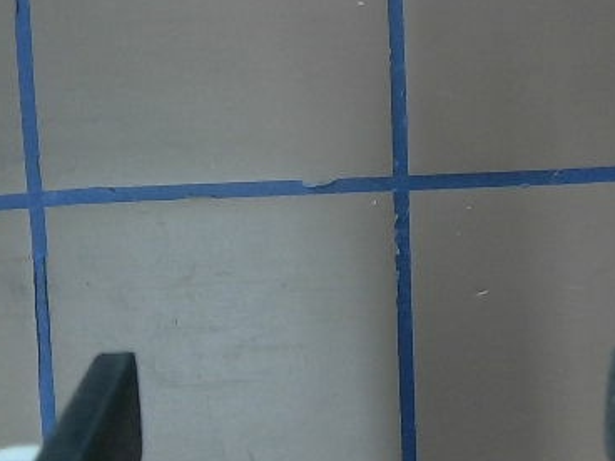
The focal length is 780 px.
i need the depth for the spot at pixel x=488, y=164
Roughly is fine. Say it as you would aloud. Fifty centimetres
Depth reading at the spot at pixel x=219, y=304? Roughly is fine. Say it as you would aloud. Fifty-two centimetres
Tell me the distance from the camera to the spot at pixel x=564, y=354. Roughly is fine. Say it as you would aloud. Fifty-one centimetres
